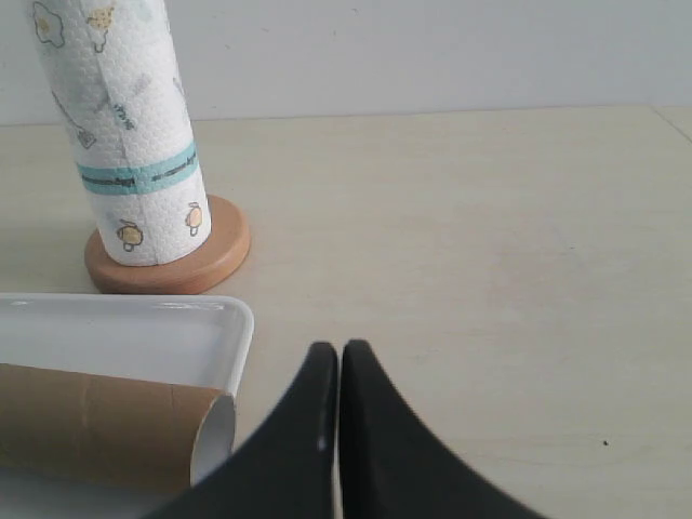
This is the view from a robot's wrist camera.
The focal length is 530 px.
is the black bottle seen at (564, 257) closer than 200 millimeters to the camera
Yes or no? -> Not in view
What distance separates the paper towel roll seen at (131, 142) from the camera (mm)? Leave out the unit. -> 332
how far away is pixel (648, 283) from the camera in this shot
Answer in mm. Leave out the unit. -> 380
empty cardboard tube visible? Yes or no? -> Yes
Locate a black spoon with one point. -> Black spoon not found
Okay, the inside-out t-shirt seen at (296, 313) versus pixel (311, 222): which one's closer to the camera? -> Inside-out t-shirt not found
